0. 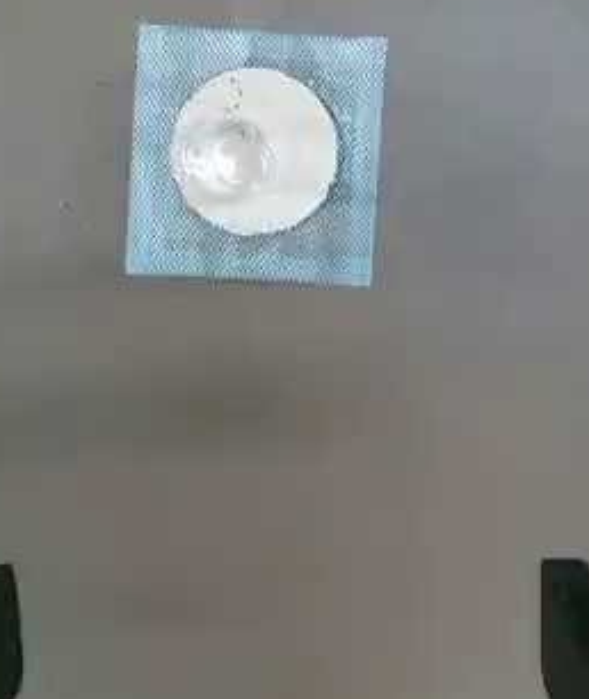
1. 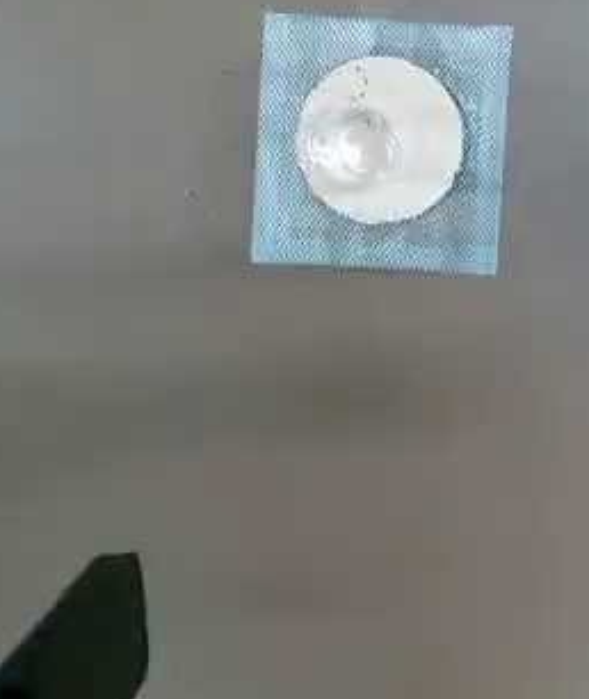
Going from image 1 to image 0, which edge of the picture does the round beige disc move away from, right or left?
right

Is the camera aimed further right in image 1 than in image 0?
no

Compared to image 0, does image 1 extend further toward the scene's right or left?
left

